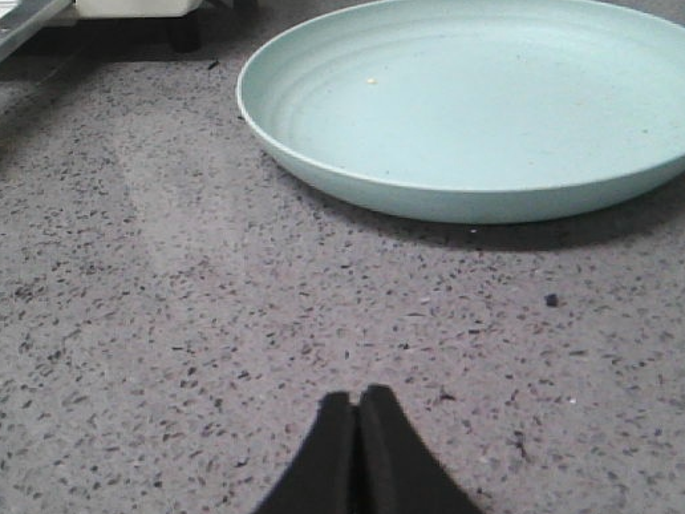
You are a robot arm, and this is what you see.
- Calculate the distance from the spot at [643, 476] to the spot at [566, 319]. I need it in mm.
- 53 mm
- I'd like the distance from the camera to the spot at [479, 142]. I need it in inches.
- 10.7 in
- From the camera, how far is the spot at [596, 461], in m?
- 0.155 m
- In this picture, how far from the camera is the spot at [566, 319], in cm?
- 19.3 cm
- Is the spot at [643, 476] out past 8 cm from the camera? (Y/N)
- Y
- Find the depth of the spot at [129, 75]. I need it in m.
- 0.369 m
